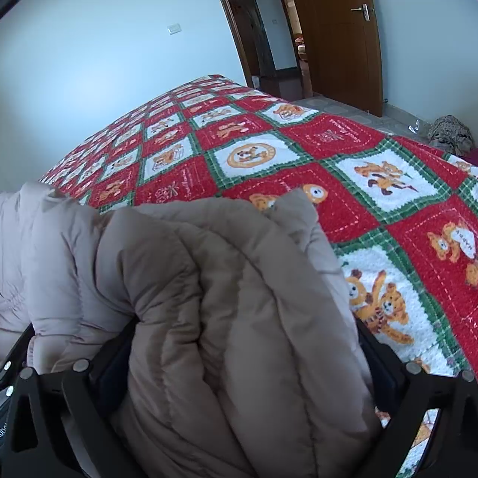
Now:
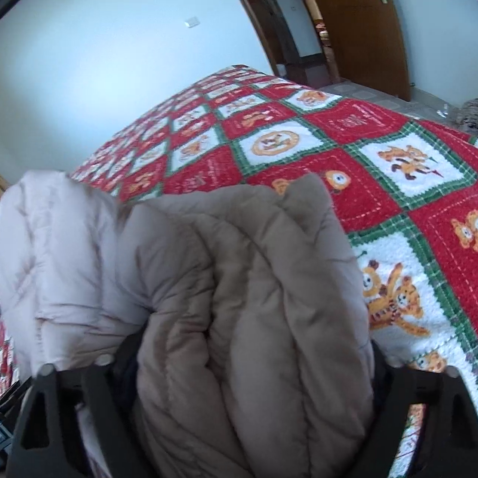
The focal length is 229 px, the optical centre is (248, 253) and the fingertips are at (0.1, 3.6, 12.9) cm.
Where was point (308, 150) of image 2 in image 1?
[285, 163]
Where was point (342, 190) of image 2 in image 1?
[319, 203]
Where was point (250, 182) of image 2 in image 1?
[226, 195]
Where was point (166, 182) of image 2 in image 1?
[138, 191]
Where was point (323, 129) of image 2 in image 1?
[299, 143]
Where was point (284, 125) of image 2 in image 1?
[260, 137]
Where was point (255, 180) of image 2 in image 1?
[232, 194]
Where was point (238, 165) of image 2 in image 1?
[213, 176]
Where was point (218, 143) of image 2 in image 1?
[192, 153]
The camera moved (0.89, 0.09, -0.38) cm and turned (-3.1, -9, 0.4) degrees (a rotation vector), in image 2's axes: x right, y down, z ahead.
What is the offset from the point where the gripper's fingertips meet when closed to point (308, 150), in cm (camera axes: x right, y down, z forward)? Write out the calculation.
In image 1: (285, 163)
Lens distortion: too large to triangulate
Estimated depth ≈ 19.9 cm
Right of the camera ≈ 5.8 cm
Down from the camera ≈ -10.0 cm
From the fingertips = (right, down, depth) − fingertips = (5.8, -10.0, 19.9) − (0.1, 3.6, 12.9) = (5.7, -13.6, 7.0) cm
Between the fingers? no
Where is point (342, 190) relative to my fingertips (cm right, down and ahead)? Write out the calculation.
In image 1: (319, 203)
Lens distortion: too large to triangulate
Estimated depth ≈ 15.8 cm
Right of the camera ≈ 7.1 cm
Down from the camera ≈ -4.8 cm
From the fingertips = (right, down, depth) − fingertips = (7.1, -4.8, 15.8) − (0.1, 3.6, 12.9) = (7.0, -8.4, 2.9) cm
Between the fingers? no
